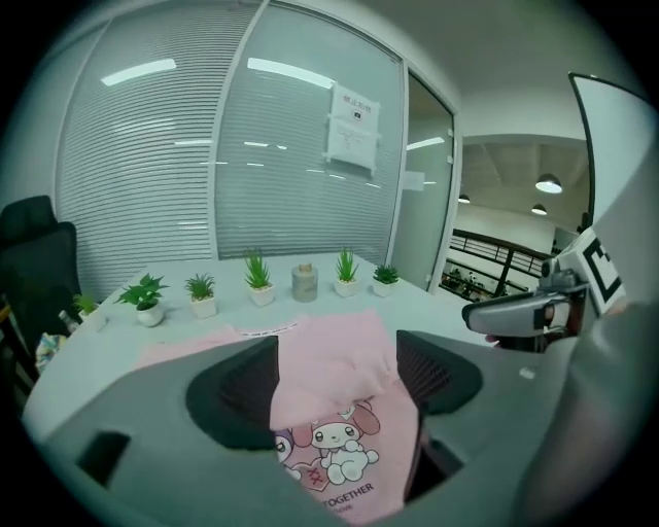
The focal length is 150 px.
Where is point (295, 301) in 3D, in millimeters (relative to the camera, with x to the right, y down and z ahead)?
(-101, 103, 380)

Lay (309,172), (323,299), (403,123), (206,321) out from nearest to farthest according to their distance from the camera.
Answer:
1. (206,321)
2. (323,299)
3. (309,172)
4. (403,123)

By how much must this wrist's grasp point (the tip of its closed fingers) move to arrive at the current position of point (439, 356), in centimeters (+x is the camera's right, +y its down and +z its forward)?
(3.4, -1.5, -6.0)

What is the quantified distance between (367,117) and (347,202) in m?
0.55

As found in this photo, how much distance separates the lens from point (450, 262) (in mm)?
1790

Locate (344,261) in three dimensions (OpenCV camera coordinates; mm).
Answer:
(26, 4, 415)

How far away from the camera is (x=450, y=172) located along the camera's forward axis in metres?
1.37

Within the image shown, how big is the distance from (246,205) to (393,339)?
29.59 inches

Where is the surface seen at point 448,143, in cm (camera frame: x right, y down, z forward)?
(129.0, -133.2, 127.4)

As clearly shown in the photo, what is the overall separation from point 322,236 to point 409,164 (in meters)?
1.35

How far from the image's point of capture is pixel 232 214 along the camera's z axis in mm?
616

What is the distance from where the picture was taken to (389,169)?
92.3 centimetres

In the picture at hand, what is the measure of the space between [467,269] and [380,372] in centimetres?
207.0

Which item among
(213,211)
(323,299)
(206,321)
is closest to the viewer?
(206,321)

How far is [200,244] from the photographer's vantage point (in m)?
0.58

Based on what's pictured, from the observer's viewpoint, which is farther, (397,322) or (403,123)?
(403,123)

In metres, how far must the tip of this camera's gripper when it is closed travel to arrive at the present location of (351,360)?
0.16

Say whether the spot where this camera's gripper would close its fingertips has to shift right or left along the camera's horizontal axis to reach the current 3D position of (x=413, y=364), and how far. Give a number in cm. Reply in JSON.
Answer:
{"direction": "right", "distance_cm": 3.2}

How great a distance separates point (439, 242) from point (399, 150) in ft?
3.83

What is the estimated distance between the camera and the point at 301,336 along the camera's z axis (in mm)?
270

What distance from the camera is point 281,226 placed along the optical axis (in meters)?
0.74

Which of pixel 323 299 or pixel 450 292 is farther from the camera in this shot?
pixel 450 292

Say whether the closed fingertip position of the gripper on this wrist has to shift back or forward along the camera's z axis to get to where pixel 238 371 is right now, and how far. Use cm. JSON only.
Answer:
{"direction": "back", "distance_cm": 6.5}

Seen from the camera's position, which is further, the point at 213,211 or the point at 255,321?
the point at 213,211

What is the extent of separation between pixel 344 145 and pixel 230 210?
2.195ft

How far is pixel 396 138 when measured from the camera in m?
0.87

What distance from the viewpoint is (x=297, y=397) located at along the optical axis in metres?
0.16
